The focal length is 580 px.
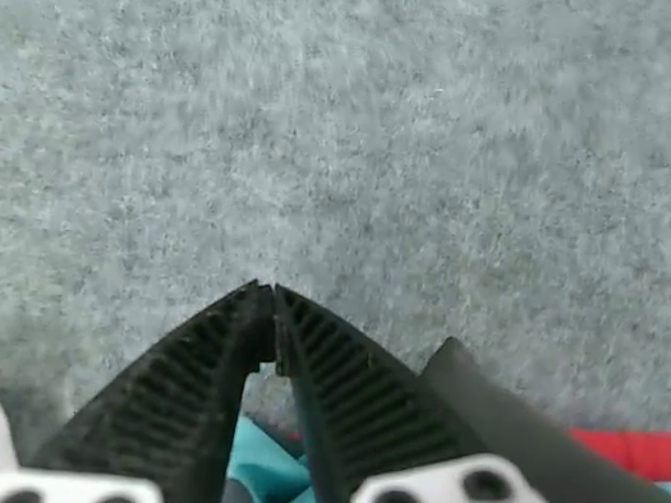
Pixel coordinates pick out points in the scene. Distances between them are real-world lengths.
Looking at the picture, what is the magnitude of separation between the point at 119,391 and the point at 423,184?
0.109m

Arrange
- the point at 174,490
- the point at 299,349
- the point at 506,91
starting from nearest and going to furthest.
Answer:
the point at 174,490
the point at 299,349
the point at 506,91

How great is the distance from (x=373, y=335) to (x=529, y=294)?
1.99 inches

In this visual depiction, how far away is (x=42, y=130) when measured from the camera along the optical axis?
15.3 centimetres

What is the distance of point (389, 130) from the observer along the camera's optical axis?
6.74 inches

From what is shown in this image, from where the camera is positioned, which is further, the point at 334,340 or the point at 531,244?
the point at 531,244

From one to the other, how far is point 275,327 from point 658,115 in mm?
148

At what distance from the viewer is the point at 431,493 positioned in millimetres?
77

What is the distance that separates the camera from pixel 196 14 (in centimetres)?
16.1

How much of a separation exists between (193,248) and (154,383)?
6.9 centimetres

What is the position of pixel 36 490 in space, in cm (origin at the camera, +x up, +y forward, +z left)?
(-3.0, 7.4, 3.8)

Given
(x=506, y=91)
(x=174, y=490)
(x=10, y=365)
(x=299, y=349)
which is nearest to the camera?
(x=174, y=490)

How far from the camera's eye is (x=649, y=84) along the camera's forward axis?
0.189 m

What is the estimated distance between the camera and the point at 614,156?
187 mm

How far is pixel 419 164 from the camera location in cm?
17.3

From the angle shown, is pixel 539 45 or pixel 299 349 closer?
pixel 299 349

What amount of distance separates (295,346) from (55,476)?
47 mm

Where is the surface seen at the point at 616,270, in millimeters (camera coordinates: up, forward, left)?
(-6, 187, -88)

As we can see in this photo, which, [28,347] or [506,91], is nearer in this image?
[28,347]

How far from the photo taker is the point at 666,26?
0.190 metres

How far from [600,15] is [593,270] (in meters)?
0.081

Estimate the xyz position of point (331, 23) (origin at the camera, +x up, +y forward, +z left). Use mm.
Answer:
(67, 168, 1)

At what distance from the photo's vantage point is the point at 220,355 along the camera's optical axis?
10.6 centimetres
